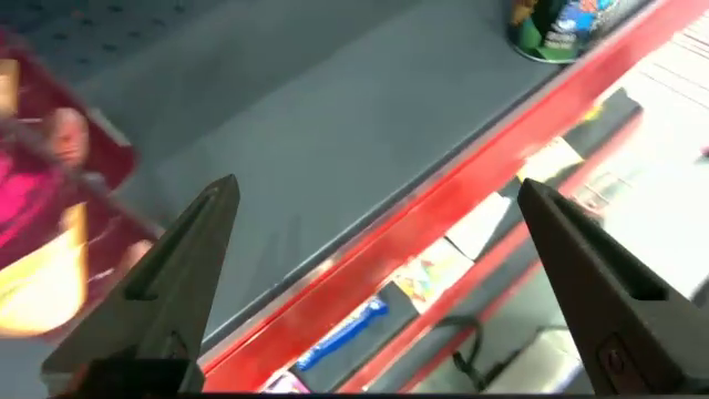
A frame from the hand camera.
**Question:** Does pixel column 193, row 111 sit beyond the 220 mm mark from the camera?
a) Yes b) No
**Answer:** a

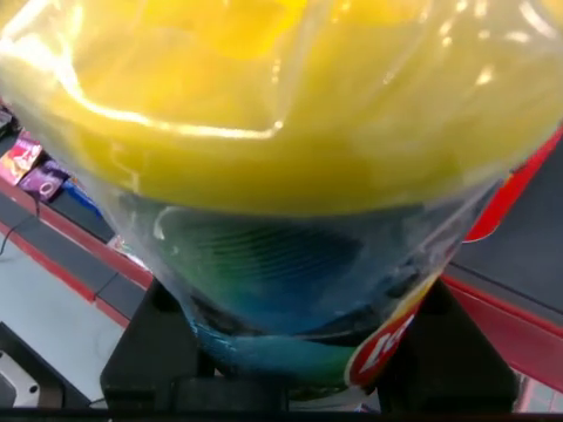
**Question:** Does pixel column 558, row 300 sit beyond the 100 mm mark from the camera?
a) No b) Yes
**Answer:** b

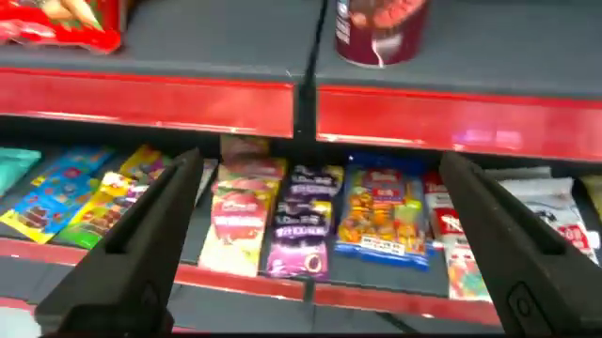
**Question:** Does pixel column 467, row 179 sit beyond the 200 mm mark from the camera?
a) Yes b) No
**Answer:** b

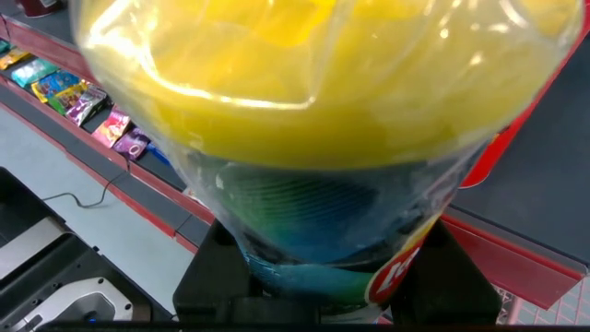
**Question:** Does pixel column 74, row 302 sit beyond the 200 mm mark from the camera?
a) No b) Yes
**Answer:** b

